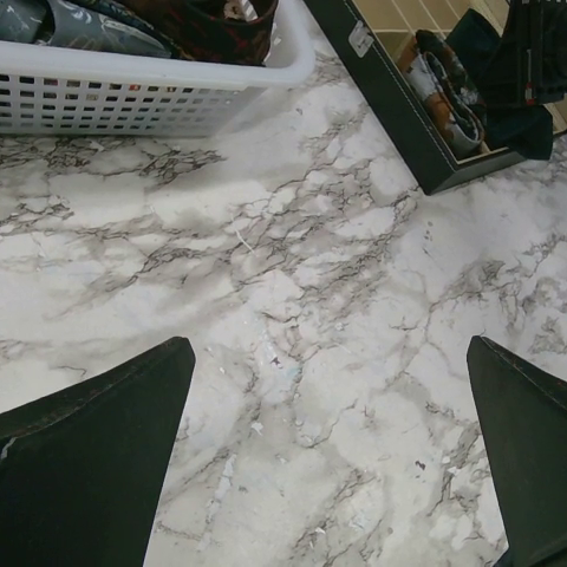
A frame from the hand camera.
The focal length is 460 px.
> To get the white basket seen at (x=28, y=89) over to the cloth seen at (x=430, y=65), would it have to move closer to the camera or farther from the camera?
Farther
> Imagine someone sliding the white basket seen at (x=28, y=89) over to the black box seen at (x=369, y=32). Right or left, in the image?
Right
> Which horizontal direction must the cloth seen at (x=430, y=65) itself travel to be centred in the picture?
Left
> With respect to the black box seen at (x=369, y=32), where is the white basket seen at (x=28, y=89) in depth from the camera: closer or farther?
Closer
